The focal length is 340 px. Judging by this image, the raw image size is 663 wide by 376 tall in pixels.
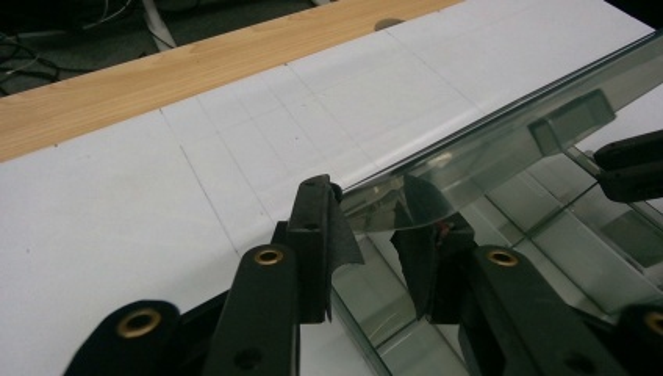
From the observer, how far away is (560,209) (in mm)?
204

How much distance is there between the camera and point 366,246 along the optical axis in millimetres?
228

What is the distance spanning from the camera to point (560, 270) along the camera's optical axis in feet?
0.739

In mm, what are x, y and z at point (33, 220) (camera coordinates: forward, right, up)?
(224, -199, -21)

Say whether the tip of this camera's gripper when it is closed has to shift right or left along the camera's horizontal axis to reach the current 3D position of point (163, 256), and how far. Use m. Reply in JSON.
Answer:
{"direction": "left", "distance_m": 0.118}

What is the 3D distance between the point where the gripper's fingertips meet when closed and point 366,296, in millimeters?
113

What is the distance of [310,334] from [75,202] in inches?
7.26

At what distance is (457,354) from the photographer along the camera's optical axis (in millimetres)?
192

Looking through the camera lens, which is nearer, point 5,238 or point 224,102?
point 5,238

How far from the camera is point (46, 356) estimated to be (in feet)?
0.596

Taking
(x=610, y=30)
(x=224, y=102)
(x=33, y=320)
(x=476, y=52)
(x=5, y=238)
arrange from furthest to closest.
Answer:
(x=610, y=30)
(x=476, y=52)
(x=224, y=102)
(x=5, y=238)
(x=33, y=320)

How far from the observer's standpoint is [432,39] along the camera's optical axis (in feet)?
1.190

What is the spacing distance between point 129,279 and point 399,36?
0.331 m

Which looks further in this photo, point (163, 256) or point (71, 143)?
point (71, 143)

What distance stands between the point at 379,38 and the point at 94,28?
149.7 centimetres

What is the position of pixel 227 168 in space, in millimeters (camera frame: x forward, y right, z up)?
(256, -79, 15)

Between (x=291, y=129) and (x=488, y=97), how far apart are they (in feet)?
0.615

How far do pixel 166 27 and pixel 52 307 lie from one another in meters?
1.408

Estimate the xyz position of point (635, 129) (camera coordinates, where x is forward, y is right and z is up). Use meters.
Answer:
(0.307, 0.277, 0.054)

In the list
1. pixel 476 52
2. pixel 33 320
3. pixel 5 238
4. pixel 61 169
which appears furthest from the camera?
pixel 476 52

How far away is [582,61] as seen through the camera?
0.360 meters

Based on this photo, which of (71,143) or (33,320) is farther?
(71,143)

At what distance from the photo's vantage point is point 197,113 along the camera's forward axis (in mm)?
285

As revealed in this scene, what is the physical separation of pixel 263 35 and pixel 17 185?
26.1 cm

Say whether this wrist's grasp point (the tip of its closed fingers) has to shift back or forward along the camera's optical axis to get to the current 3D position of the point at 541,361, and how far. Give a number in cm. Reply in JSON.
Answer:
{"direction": "back", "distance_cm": 6.8}

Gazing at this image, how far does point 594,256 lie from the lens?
0.653 feet

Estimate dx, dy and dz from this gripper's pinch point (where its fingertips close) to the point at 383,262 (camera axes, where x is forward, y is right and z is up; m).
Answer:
(0.108, 0.024, -0.041)
